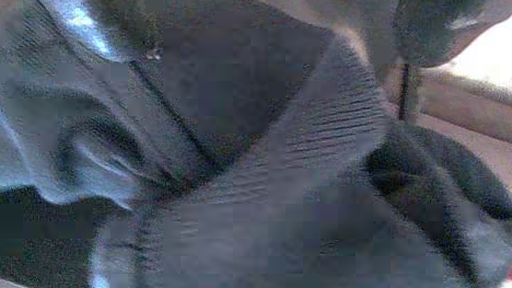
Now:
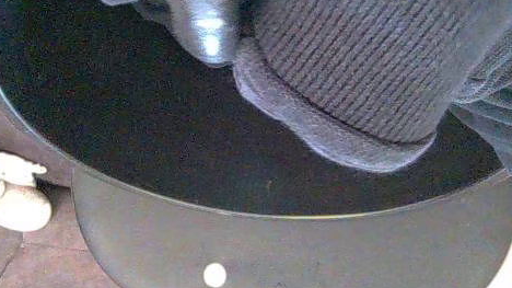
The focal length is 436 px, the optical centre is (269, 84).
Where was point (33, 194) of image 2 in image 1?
out of view
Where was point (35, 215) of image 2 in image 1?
out of view
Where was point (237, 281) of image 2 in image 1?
out of view
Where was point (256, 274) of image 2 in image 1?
out of view
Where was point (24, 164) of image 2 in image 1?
out of view
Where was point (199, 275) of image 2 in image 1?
out of view
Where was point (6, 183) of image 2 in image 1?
out of view
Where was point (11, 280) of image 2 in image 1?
out of view
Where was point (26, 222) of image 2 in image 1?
out of view
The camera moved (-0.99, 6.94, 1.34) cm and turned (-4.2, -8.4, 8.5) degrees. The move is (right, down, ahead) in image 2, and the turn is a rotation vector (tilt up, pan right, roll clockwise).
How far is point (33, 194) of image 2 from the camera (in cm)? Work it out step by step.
Same point in image 1: out of view, so can't triangulate
Estimated depth: about 84.3 cm
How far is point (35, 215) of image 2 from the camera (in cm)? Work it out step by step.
Same point in image 1: out of view, so can't triangulate
Estimated depth: about 84.4 cm
